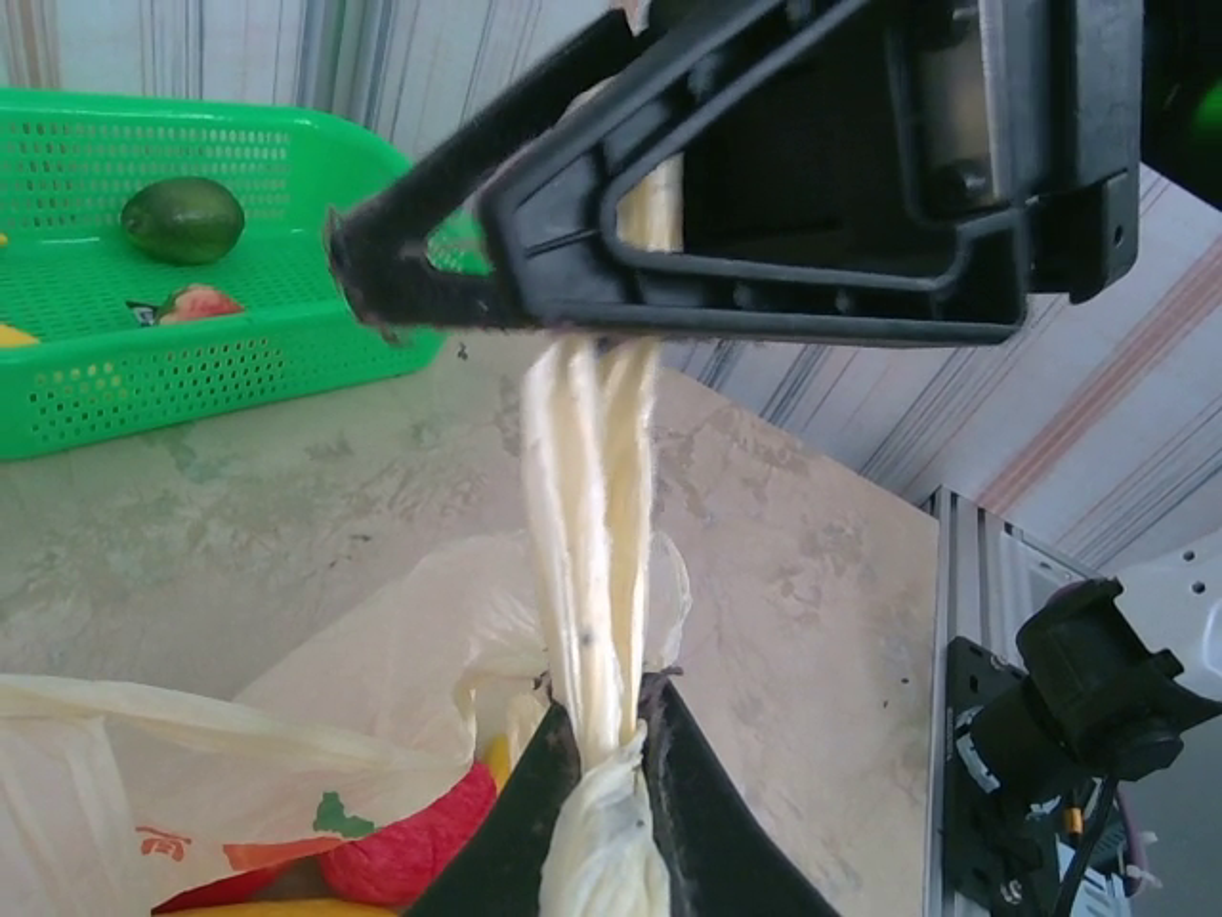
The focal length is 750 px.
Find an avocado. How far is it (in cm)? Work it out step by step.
Pixel: (184, 220)
Edge pixels: (182, 178), (182, 264)
Apparent size = 264 - 178 = 86 px
Actual size ≈ 6.0 cm
Depth = focal length · actual size / apparent size = 750 · 6.0 / 86 = 52.3 cm
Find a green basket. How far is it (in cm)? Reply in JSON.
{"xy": [104, 377], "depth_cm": 37.5}
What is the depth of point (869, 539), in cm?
62.8
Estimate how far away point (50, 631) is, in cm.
33.8
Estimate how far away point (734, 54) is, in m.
0.098
